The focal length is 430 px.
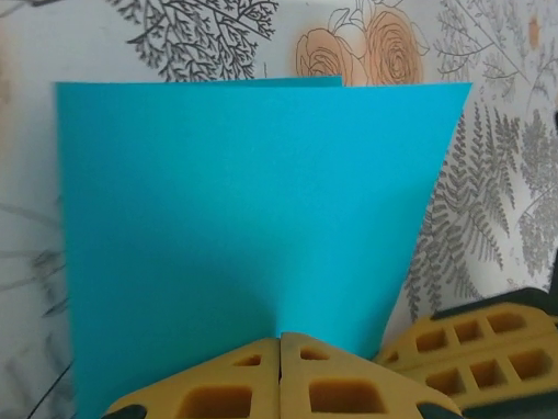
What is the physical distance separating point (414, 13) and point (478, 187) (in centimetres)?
9.2

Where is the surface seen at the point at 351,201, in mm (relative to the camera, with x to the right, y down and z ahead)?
(17, -2, 101)

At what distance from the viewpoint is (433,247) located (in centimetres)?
18.0

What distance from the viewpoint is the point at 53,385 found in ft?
0.256

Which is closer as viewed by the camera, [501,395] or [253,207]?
[253,207]

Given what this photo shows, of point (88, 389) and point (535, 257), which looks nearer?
point (88, 389)

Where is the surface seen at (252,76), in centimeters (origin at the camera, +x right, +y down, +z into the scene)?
(-0.7, -3.4, 10.9)

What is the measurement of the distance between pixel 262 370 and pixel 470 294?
0.163 m

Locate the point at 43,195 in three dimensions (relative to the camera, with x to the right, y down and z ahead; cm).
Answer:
(-4.2, -0.2, 7.6)

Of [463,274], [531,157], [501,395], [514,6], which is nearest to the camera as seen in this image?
[501,395]

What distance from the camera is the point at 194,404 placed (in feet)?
0.234

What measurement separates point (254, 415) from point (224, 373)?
0.045 ft

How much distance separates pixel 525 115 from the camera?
10.28 inches

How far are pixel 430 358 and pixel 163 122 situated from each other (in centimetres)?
10.8

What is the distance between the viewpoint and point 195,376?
0.240 feet

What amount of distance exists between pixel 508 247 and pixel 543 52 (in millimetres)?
142

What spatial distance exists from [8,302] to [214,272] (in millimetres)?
36

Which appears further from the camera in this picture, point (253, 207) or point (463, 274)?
point (463, 274)

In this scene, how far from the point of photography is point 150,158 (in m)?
0.076

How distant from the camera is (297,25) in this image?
12.0 cm

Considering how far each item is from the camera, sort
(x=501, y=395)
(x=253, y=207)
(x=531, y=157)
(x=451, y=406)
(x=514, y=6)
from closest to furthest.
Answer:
(x=451, y=406) < (x=253, y=207) < (x=501, y=395) < (x=514, y=6) < (x=531, y=157)

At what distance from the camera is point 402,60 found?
16.0 cm

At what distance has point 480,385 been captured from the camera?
0.410ft
